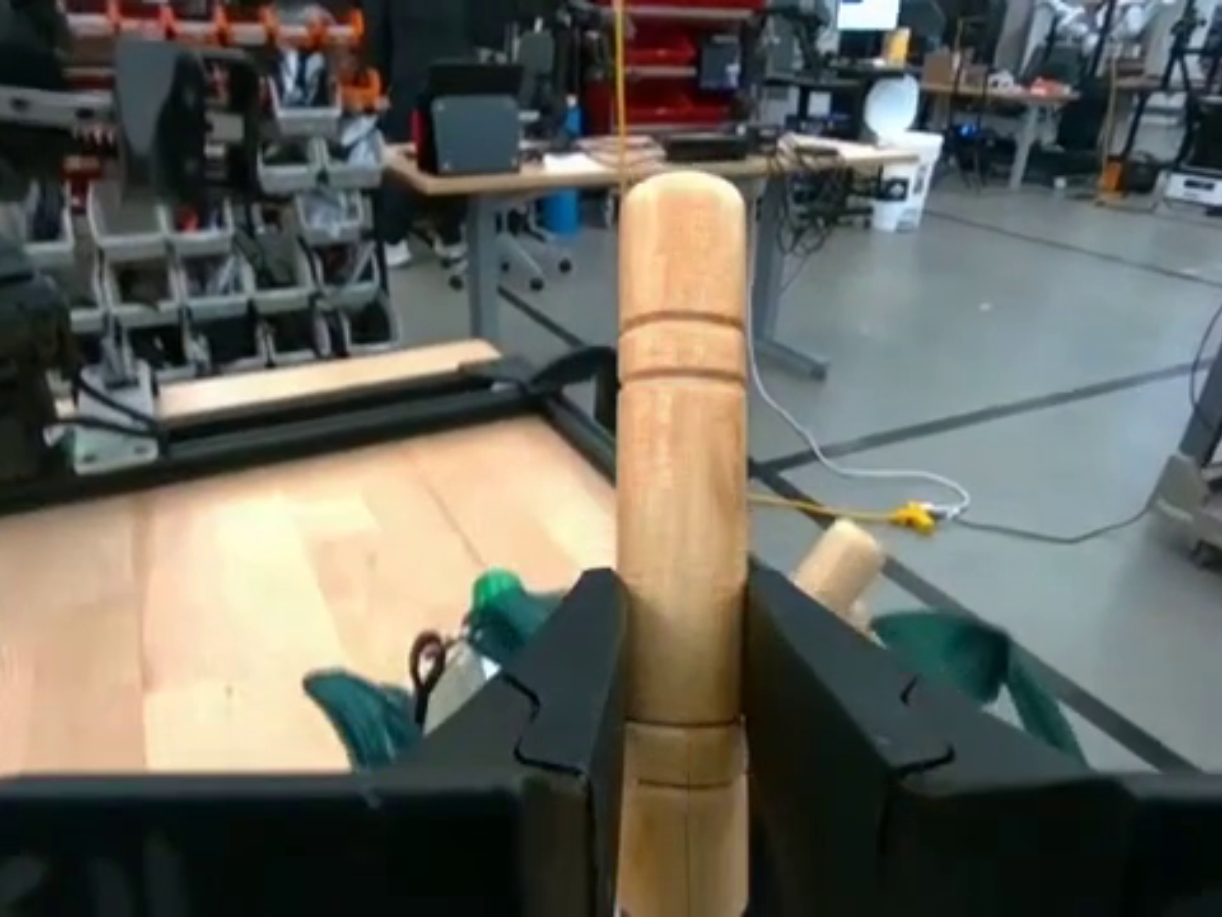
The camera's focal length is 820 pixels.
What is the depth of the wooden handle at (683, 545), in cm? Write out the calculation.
Real size: about 1.6 cm
Edges: (619, 545), (747, 545)
Size in the image = 747 - 619 = 128 px
Depth = focal length * real size / size in the image = 820 * 1.6 / 128 = 10.2 cm
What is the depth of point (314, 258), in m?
2.13
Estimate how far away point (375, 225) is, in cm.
216.0
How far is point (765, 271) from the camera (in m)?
3.02
